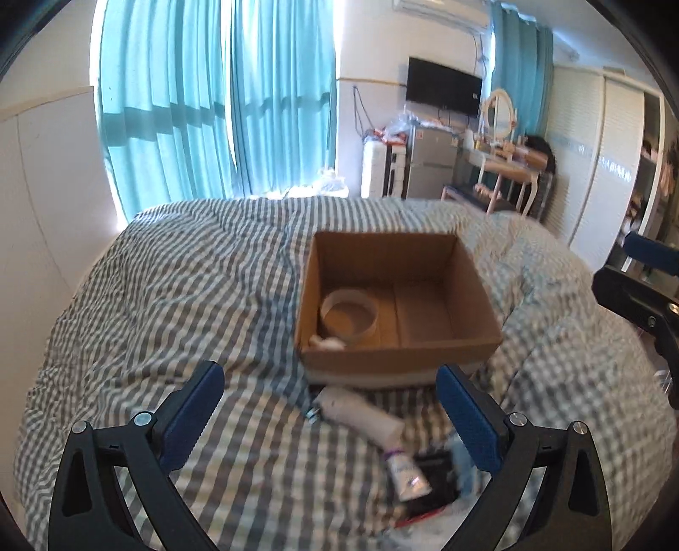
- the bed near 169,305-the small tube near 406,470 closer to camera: the small tube
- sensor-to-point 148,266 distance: 39 cm
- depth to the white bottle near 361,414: 25 cm
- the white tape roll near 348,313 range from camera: 39 cm
